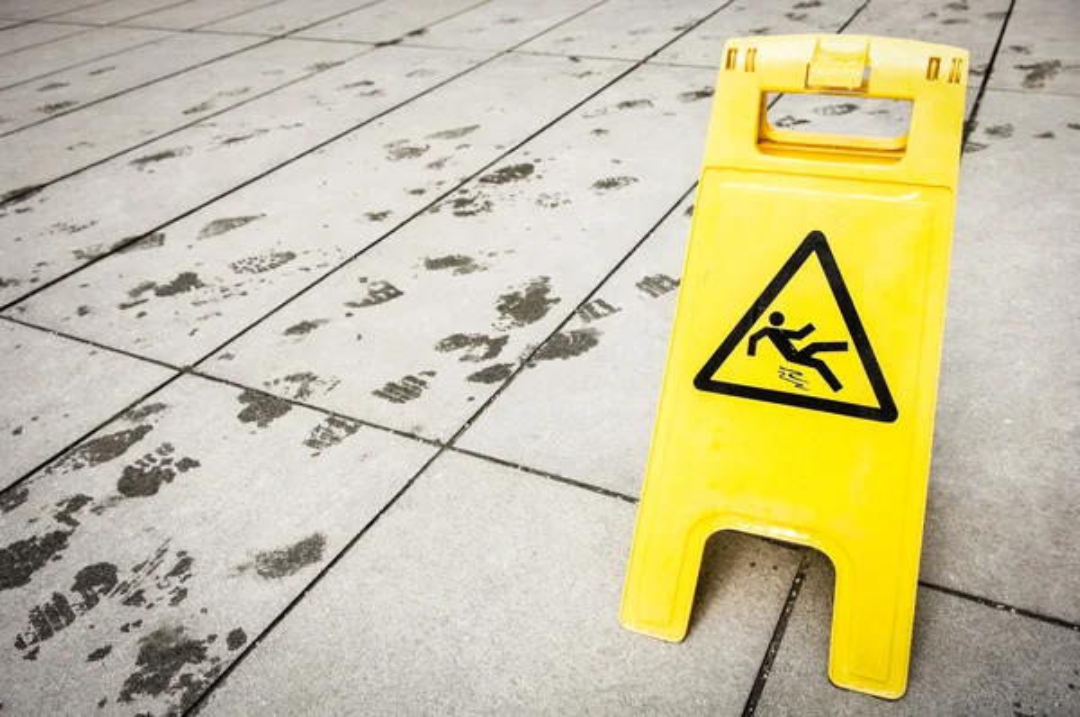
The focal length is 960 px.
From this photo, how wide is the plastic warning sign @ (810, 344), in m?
Best guess: 0.240 meters.

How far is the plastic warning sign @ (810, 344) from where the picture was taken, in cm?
86.0 centimeters or so.

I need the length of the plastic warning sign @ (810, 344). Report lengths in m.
Around 0.580 meters long.

